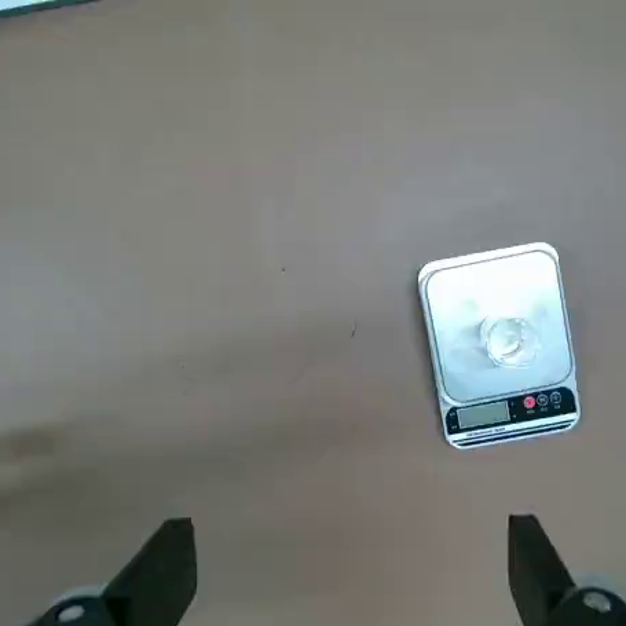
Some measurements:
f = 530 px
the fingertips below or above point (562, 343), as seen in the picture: below
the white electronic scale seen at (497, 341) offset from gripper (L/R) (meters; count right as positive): 0.12
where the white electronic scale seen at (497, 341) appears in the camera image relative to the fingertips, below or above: above
